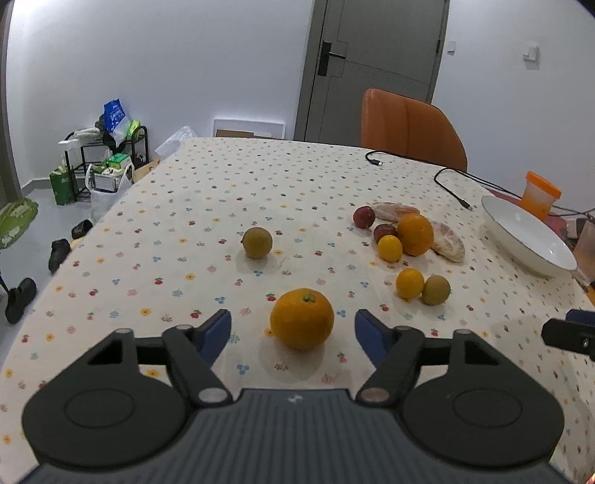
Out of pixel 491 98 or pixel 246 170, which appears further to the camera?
pixel 491 98

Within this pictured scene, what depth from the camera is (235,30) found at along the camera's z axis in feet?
4.172

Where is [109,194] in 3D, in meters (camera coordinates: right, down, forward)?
(-1.086, -0.324, 1.337)

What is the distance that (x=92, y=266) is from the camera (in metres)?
0.199

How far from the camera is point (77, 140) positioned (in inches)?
52.29

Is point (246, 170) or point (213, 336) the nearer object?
point (213, 336)

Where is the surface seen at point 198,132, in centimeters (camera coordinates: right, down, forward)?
(-64.0, -77.2, 164.4)

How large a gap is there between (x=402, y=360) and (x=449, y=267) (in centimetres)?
23.7

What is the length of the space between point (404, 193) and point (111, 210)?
0.422 metres

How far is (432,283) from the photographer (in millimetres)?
216

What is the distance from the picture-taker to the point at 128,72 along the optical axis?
1318 millimetres

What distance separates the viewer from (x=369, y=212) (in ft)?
0.989

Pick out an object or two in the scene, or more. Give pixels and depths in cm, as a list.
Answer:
- floral-cloth table [208, 208]: 30.3 cm
- orange [302, 319]: 15.9 cm

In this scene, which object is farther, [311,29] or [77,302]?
[311,29]

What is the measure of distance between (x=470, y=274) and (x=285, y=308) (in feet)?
0.743

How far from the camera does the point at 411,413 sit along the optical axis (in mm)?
50

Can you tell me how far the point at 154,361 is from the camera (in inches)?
3.40

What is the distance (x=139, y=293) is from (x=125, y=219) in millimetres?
120
